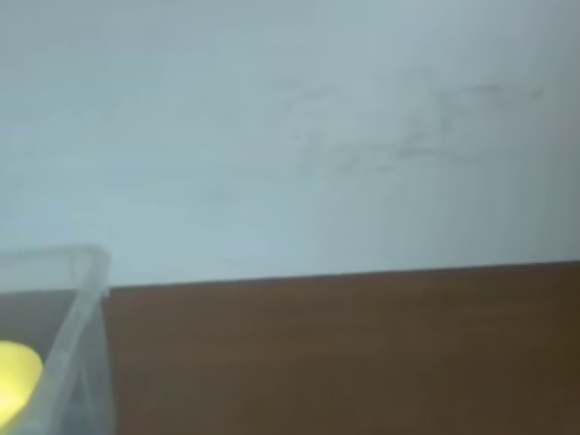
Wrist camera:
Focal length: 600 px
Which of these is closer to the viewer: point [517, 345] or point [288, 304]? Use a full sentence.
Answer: In this photo, of point [517, 345] and point [288, 304], the one closer to the camera is point [517, 345].
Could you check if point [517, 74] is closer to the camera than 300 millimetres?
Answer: No.
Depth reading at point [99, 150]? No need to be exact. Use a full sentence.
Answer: Point [99, 150] lies at roughly 601 millimetres from the camera.
